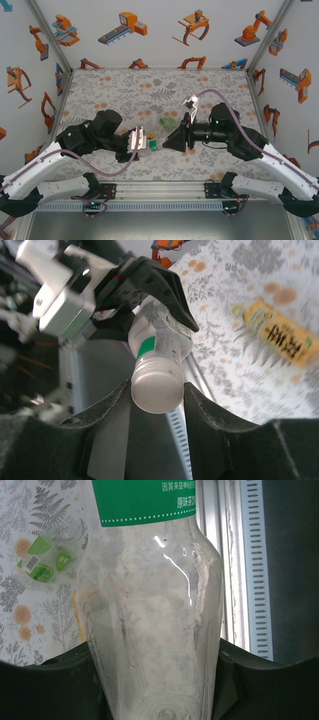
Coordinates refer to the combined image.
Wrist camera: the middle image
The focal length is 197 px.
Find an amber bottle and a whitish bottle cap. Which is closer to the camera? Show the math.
Amber bottle: at (279, 335), depth: about 37.3 cm
Whitish bottle cap: at (157, 395), depth: about 14.0 cm
Compare the depths: 14.0 < 37.3
Answer: whitish bottle cap
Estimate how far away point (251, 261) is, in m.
0.526
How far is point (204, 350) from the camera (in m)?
0.523
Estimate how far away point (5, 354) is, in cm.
255.8
